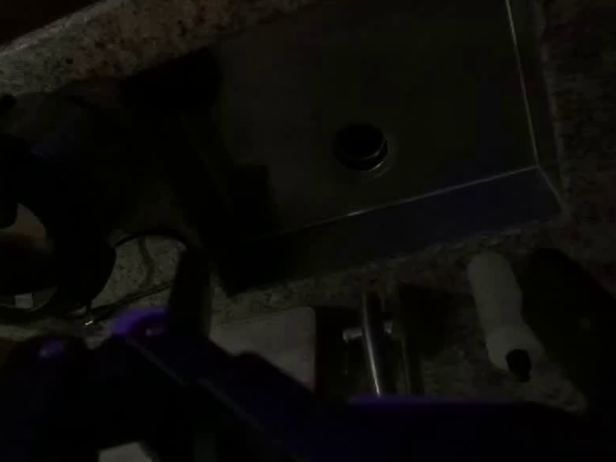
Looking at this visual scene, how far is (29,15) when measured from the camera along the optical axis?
807 millimetres

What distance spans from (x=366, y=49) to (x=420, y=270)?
1.146ft

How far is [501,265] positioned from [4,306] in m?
0.676

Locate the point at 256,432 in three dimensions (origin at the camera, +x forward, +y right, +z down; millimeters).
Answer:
(84, -7, 29)

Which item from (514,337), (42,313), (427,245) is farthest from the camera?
(427,245)

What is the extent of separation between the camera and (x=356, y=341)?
3.020ft

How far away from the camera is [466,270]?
920mm

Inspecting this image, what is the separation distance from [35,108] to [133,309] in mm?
402

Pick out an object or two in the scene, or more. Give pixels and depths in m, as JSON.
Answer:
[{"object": "white bottle", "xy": [497, 304], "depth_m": 0.817}, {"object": "sink", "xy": [418, 73], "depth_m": 0.900}]

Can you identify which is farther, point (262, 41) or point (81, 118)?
point (262, 41)

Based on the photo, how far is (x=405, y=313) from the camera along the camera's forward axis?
3.055 feet

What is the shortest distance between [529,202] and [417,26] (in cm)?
31.4

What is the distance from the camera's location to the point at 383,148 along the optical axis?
3.205 ft

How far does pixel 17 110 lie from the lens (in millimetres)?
707

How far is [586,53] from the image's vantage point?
2.403 ft

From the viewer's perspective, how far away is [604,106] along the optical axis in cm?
76.9

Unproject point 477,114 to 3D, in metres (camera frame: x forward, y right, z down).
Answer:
(0.931, 0.263, -0.182)

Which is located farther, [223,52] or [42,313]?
[223,52]
